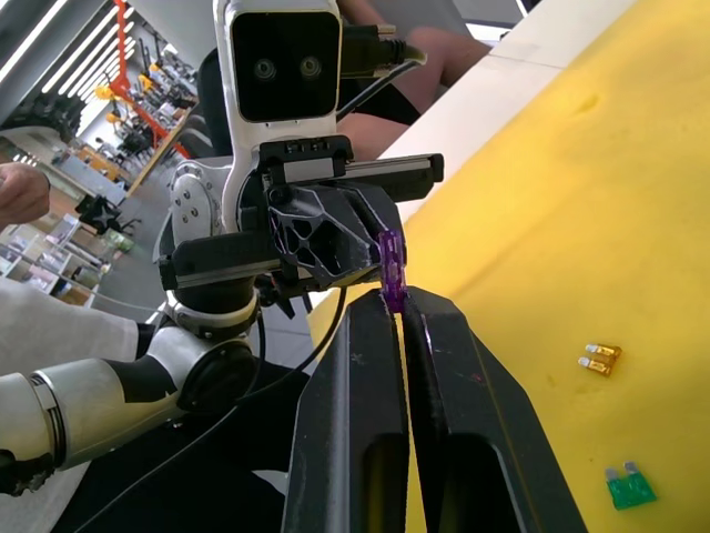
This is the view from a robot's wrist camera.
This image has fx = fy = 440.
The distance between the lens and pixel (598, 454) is 0.220 m.
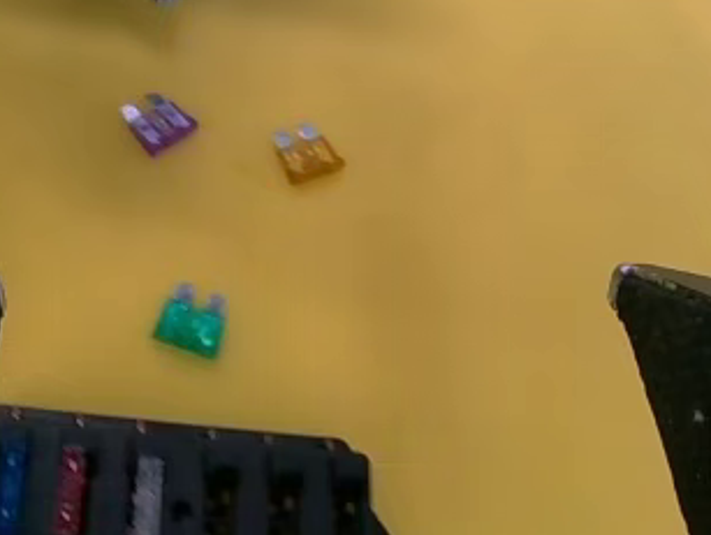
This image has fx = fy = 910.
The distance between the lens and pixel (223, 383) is 0.243 m.
